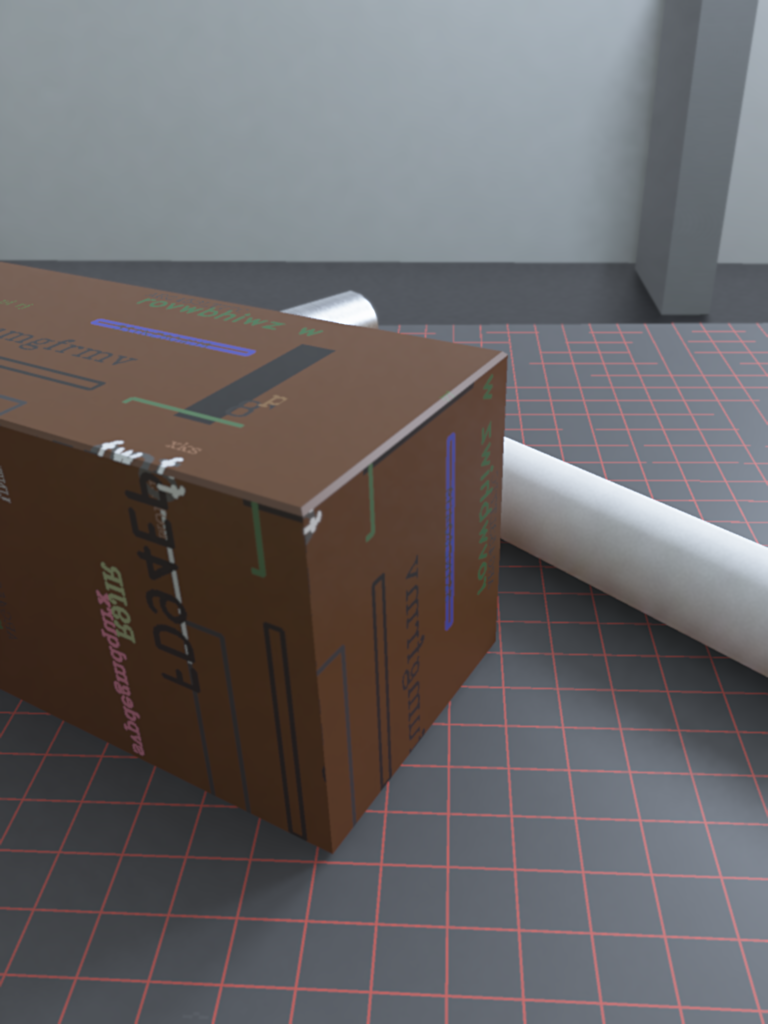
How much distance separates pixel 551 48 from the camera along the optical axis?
9.112 feet

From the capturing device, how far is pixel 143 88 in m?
2.978

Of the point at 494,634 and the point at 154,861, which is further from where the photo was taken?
the point at 494,634

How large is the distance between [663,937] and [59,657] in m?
0.120

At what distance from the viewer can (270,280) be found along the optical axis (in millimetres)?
3025

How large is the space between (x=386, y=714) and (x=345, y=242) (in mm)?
3145

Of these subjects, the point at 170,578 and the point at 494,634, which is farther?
the point at 494,634

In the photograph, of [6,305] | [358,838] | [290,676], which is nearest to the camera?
[290,676]

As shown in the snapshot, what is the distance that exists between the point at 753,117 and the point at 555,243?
27.15 inches

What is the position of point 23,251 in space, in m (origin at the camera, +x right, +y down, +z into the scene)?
(-1.304, -0.942, 3.315)

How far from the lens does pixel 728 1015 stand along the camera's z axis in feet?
0.445

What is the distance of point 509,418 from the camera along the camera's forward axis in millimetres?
314

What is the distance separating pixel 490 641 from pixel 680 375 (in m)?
0.179

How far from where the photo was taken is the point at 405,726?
176mm

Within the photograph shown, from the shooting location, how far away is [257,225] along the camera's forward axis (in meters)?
3.163

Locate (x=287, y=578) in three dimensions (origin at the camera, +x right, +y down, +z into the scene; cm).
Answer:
(-1.4, 1.0, 13.3)

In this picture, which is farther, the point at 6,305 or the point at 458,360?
the point at 6,305

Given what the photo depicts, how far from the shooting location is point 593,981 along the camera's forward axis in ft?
0.462

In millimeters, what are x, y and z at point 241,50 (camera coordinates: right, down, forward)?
(-449, -1453, 2884)

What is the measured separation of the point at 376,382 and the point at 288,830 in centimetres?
8.2

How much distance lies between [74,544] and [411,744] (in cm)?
7.5

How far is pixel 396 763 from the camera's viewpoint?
0.177 metres

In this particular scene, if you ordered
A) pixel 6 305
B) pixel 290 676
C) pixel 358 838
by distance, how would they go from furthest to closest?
pixel 6 305 > pixel 358 838 > pixel 290 676
